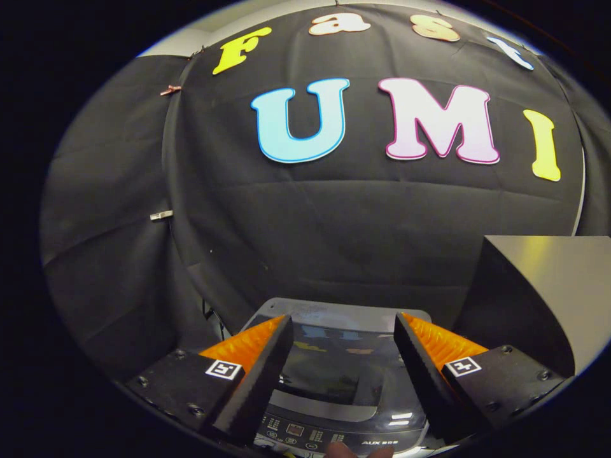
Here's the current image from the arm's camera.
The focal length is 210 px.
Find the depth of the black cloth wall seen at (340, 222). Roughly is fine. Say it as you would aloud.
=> twenty-four inches
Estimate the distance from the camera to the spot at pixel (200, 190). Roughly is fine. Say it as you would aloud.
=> thirty-one inches
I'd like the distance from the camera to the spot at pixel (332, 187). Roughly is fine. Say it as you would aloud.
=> twenty-three inches
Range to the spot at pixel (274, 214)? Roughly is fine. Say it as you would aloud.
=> twenty-seven inches
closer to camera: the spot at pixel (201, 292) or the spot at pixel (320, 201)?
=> the spot at pixel (320, 201)
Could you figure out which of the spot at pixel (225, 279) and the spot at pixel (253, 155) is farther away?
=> the spot at pixel (225, 279)
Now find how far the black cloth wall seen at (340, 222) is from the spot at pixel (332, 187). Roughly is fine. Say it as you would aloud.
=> five inches
